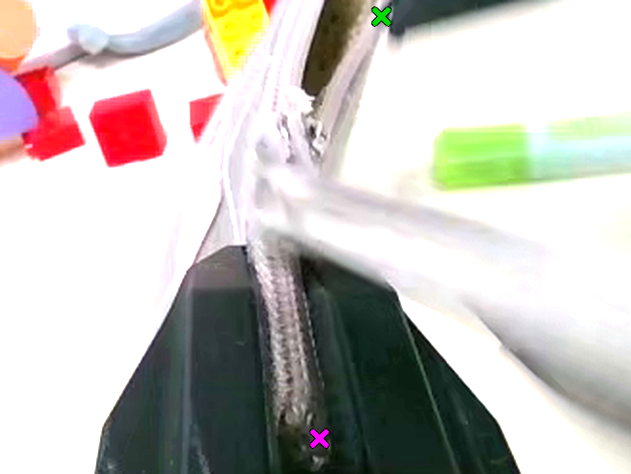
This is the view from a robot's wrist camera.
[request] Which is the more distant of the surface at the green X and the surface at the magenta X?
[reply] surface at the green X
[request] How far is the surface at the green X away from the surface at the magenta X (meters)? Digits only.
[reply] 0.092
